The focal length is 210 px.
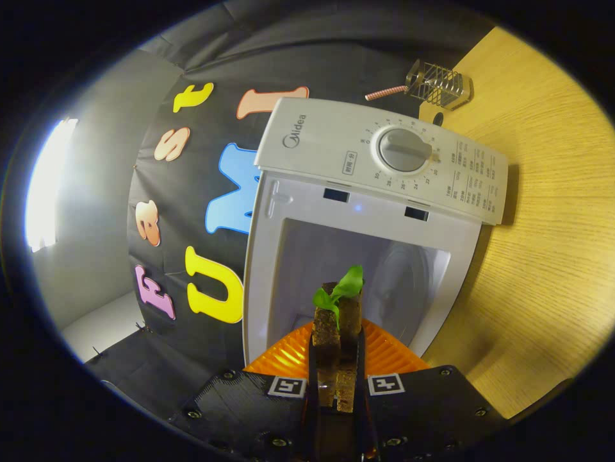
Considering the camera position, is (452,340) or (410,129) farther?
(452,340)

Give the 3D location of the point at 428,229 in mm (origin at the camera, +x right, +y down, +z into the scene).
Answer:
(114, -3, 177)

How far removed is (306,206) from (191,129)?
0.87 meters

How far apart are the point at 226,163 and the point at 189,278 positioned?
21.26 inches

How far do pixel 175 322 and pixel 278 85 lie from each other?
129.7 cm

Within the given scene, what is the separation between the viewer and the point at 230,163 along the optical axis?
0.67 m

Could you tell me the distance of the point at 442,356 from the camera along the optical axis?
0.18 m

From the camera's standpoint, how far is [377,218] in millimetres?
182

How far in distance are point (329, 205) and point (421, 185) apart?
0.271 feet

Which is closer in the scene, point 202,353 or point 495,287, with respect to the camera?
point 495,287

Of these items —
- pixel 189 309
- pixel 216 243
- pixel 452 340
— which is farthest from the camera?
pixel 189 309

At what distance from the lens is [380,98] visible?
523mm

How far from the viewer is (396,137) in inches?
5.45

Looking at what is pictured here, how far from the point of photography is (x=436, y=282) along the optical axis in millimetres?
199

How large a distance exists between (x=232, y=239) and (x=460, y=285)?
2.194 ft

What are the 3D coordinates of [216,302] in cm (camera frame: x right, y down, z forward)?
(-38.0, 32.1, 75.0)

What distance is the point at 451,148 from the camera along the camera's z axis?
136 millimetres

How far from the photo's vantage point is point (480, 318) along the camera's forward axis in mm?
145

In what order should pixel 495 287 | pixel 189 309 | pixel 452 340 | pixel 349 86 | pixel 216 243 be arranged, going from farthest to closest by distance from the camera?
pixel 189 309 > pixel 216 243 > pixel 349 86 > pixel 452 340 > pixel 495 287

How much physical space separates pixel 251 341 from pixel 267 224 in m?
0.16

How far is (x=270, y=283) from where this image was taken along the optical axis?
0.674 ft

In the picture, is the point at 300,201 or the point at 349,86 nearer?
the point at 300,201

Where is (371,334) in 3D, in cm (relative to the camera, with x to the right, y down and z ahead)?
(3.6, 7.0, 10.5)
